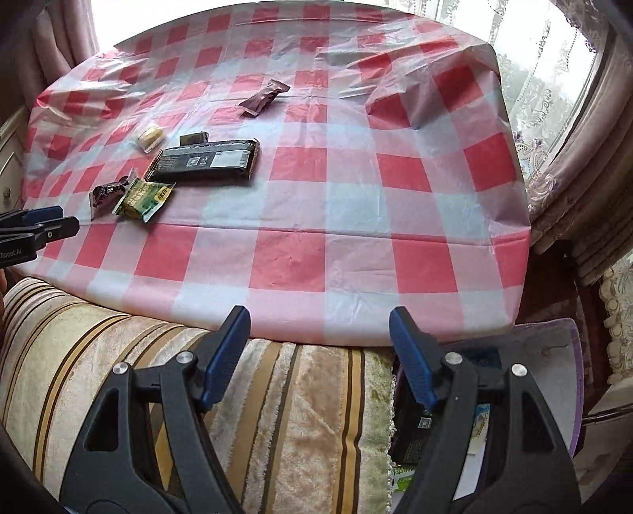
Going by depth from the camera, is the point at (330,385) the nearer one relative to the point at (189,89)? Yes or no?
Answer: yes
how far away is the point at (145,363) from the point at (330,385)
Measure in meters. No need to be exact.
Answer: 0.10
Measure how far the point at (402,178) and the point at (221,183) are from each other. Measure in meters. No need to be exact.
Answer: 0.19
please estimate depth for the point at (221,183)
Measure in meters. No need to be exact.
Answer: 0.23
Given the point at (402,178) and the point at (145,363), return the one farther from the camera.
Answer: point at (402,178)
